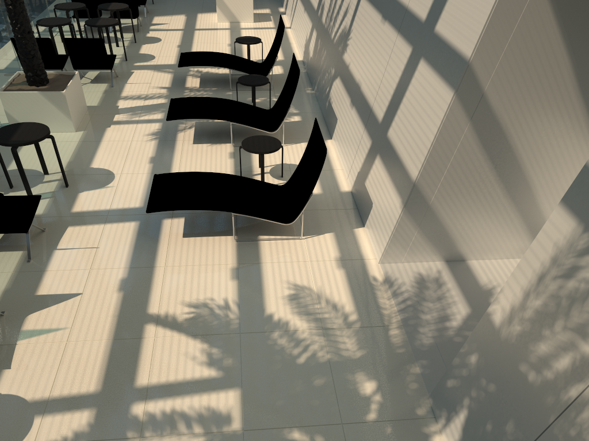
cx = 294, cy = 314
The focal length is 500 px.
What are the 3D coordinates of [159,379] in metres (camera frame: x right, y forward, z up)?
(-1.20, 4.47, -0.59)

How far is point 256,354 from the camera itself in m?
4.73

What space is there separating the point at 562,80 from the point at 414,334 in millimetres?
2700

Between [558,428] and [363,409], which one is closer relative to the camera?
[558,428]

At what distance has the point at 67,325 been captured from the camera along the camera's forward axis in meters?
4.93

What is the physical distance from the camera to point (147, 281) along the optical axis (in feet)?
18.0

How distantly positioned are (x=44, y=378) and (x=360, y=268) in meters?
3.43

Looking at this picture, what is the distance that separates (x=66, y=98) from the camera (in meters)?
7.90

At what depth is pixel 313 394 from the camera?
4.40 meters

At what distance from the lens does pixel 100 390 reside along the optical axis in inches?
172

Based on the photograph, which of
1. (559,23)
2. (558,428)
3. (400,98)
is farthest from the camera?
(400,98)

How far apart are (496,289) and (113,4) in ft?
37.0

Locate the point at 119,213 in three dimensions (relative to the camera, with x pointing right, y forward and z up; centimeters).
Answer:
(-225, 648, 130)

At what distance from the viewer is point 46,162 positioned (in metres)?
7.45

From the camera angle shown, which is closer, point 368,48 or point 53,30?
point 368,48

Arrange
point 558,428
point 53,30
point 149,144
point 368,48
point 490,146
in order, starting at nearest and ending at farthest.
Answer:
point 558,428 < point 490,146 < point 368,48 < point 149,144 < point 53,30

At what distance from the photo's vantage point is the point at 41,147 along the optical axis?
7.81m

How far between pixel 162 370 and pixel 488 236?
3874mm

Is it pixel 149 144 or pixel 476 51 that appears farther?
pixel 149 144

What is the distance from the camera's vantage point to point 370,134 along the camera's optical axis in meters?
6.58

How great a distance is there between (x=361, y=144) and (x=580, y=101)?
9.19ft

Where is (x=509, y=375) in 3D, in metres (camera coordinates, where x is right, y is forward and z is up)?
(1.46, 3.41, -0.42)

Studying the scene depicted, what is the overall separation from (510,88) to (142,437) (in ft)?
14.7
